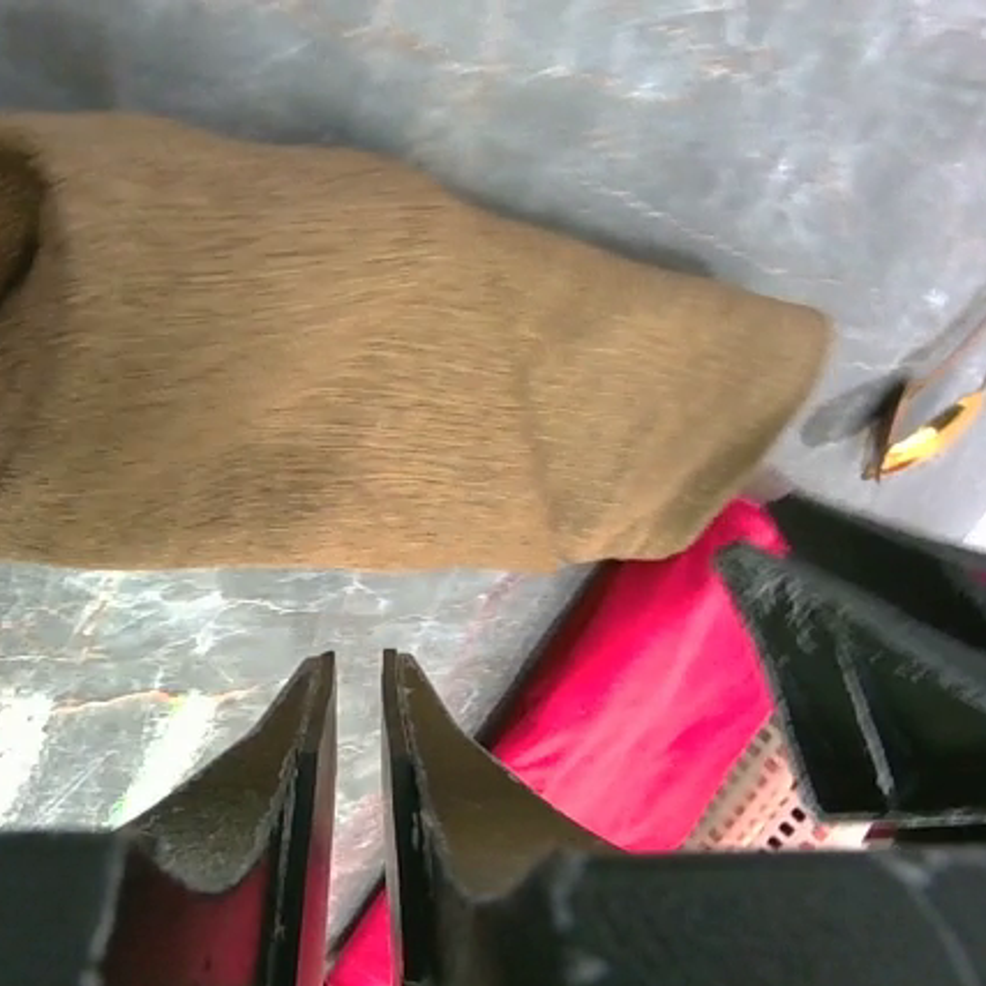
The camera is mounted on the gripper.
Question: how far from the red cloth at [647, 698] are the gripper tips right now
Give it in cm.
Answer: 21.3 centimetres.

